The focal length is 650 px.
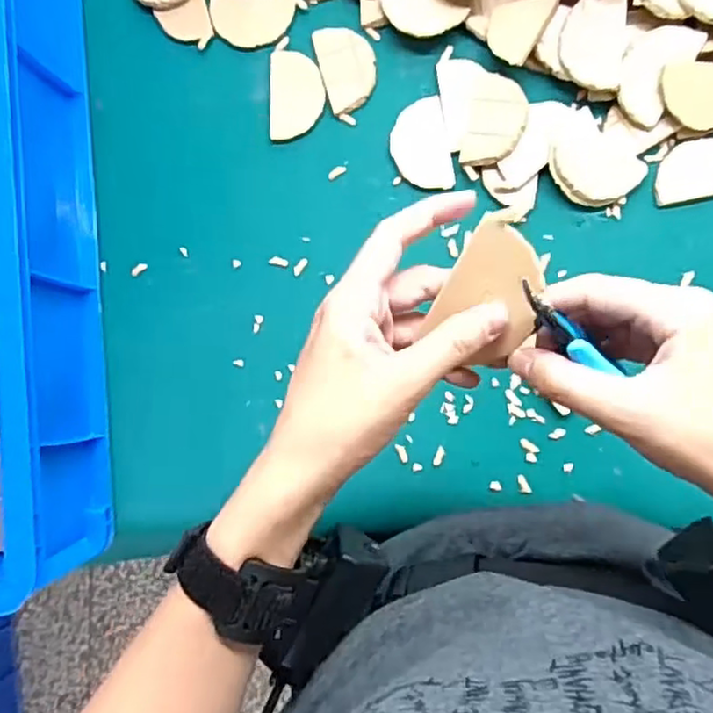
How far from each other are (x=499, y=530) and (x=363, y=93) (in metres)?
0.34

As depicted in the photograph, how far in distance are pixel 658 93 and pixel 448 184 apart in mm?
157

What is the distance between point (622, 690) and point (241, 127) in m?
0.46

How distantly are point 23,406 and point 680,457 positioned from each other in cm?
37.9

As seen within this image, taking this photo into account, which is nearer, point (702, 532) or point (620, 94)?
point (702, 532)

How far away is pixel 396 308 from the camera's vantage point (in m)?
0.30

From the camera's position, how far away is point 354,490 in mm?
483

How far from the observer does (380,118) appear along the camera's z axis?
0.51m

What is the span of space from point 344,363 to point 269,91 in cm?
33.5

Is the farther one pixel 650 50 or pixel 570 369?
pixel 650 50

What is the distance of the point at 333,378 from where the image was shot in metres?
0.27

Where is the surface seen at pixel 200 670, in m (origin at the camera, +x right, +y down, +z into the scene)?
(-0.068, 0.137, 0.283)

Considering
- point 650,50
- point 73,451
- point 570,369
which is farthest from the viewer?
point 73,451

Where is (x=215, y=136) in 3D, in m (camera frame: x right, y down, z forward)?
(-0.114, -0.178, 0.524)

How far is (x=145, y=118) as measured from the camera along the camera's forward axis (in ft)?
1.74

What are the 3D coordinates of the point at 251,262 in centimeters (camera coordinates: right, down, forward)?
(-8.4, -7.6, 51.9)

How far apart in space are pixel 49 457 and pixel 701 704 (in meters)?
0.45

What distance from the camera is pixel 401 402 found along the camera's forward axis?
10.60 inches

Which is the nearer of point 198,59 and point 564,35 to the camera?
point 564,35

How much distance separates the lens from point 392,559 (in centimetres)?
38.8

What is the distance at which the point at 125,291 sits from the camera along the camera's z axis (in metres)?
0.53

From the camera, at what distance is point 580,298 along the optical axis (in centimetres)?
27.3

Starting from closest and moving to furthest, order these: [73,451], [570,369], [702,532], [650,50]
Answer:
[570,369] < [702,532] < [650,50] < [73,451]
